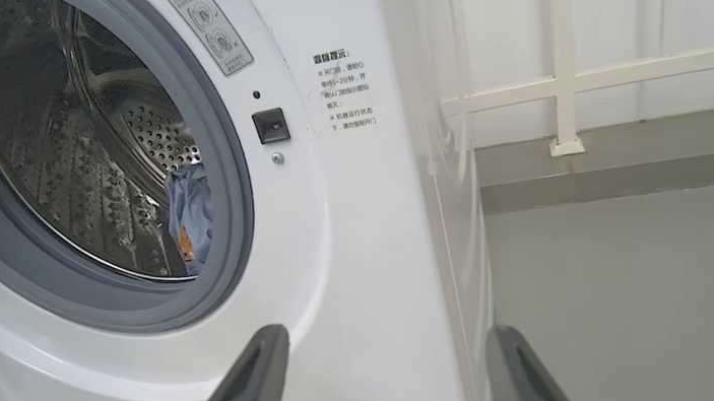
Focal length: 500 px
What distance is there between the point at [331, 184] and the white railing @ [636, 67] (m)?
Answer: That's roughly 0.942 m.
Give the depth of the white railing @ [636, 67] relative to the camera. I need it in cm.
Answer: I'd say 102.1 cm.
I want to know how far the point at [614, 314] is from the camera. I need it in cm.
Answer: The depth is 71.9 cm.
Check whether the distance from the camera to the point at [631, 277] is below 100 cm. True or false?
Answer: true
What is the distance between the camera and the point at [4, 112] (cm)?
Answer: It's about 54.2 cm away.
